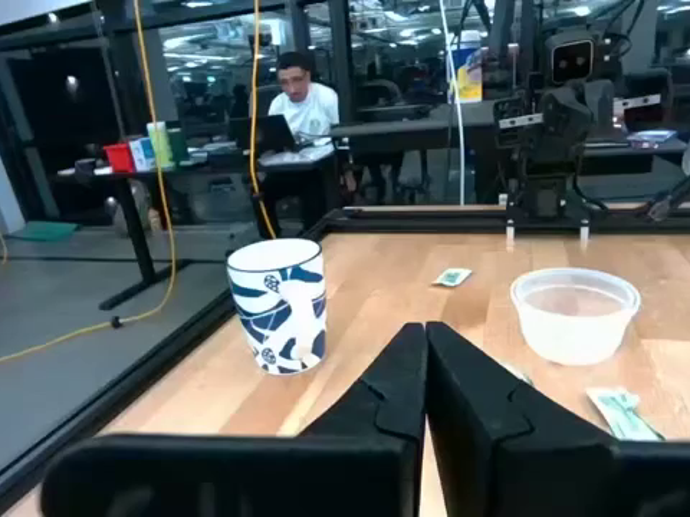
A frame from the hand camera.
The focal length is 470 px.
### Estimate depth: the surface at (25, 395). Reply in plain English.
The camera is separated from the surface at (25, 395) by 6.4 ft.

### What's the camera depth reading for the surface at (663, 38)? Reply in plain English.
The surface at (663, 38) appears at a camera distance of 8.6 ft.

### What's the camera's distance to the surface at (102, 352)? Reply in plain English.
The surface at (102, 352) lies at roughly 7.4 ft from the camera.

